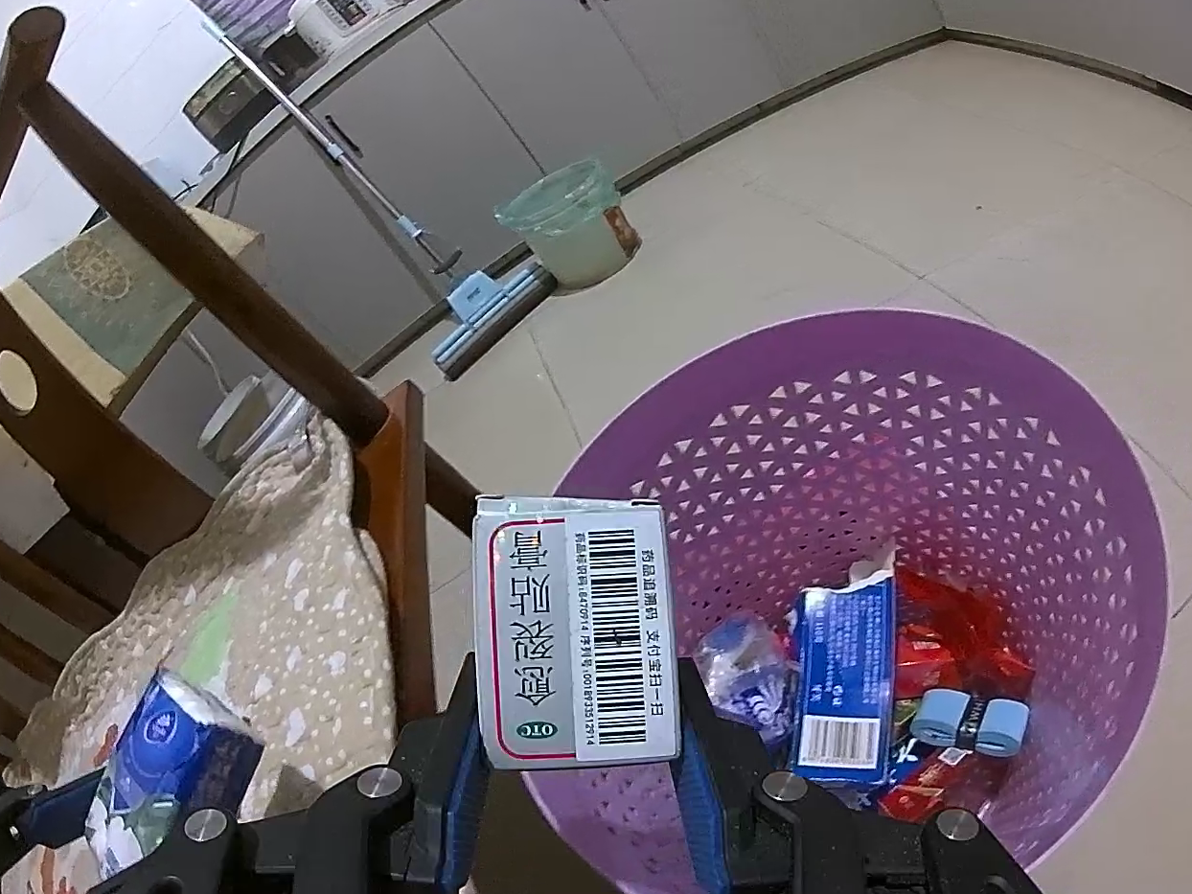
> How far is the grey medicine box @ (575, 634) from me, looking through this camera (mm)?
99 mm from the camera.
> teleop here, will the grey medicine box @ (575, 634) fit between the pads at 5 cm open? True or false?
True
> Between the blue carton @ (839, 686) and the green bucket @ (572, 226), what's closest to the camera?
The blue carton is in front.
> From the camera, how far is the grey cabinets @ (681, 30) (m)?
Somewhere near 1.127 m.
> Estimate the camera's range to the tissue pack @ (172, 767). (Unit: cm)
12.6 cm or so.
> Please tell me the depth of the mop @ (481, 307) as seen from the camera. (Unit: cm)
Maybe 125.3 cm.
